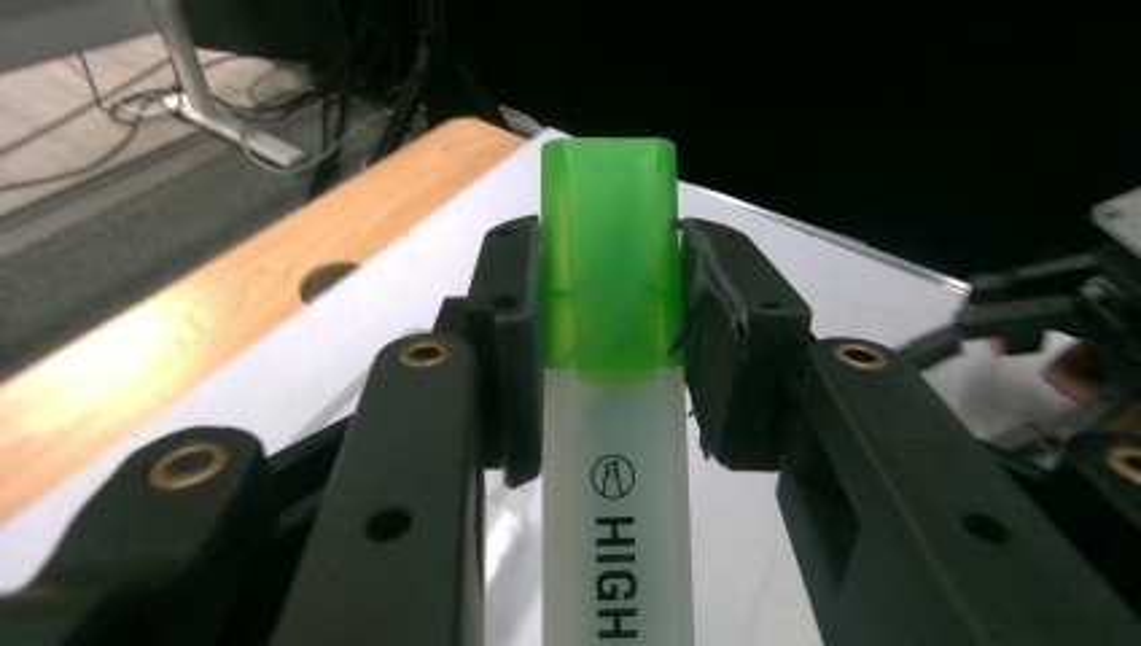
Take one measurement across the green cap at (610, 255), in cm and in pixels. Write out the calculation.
Actual size ≈ 3.9 cm
Opposite edges: (610, 138), (610, 380)
Apparent size = 380 - 138 = 242 px
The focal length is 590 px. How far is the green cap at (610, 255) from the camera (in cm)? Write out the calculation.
Distance from the camera = focal length * actual size / apparent size = 590 * 3.9 / 242 = 9.5 cm
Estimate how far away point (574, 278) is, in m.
0.091
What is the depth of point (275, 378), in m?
0.319
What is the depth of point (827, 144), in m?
1.102
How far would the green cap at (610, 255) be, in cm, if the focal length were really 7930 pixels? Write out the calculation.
Distance from the camera = focal length * actual size / apparent size = 7930 * 3.9 / 242 = 127.8 cm
